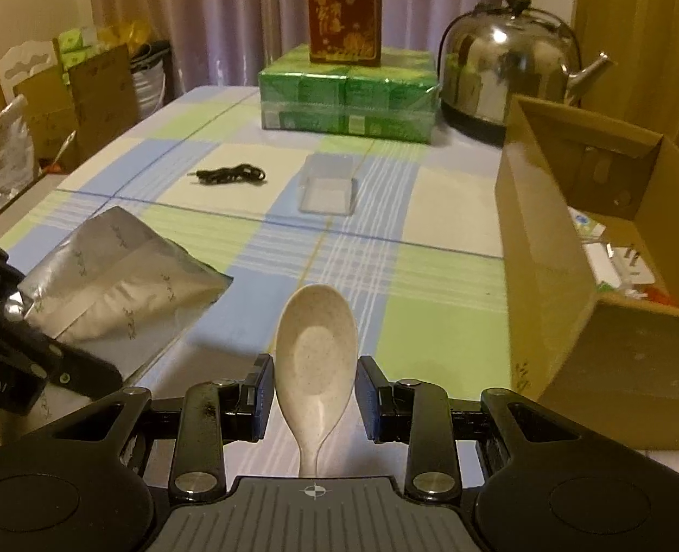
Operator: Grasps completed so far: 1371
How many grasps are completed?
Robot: 1371 grasps
Operator: Estimate the distance between the camera and the spoon @ x=316, y=354. Measure in inches. Answer in a sentence.
Robot: Along the camera's viewing axis, the spoon @ x=316, y=354 is 5.8 in out.
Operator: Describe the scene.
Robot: A black gripper is at a table covered with a blue, green and cream checked cloth, with a pale spoon upright between its jaws. On the table are a silvery packet, a black cable, a small clear plastic case, a green package, a shiny metal kettle and an open cardboard box. Purple curtains hang behind it.
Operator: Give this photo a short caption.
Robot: Gripper and spoon at a checked table
Operator: Could you estimate how far the checked table @ x=424, y=273 is from the camera (inches)? Answer in a sentence.
Robot: The depth of the checked table @ x=424, y=273 is 14.2 in.
Operator: If I'm looking through this camera, how far away is the box @ x=560, y=246 (inches)? Answer in a sentence.
Robot: The distance from the camera to the box @ x=560, y=246 is 8.3 in.
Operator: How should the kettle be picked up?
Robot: Lift it by its top handle and keep it level, in case there is hot water inside.
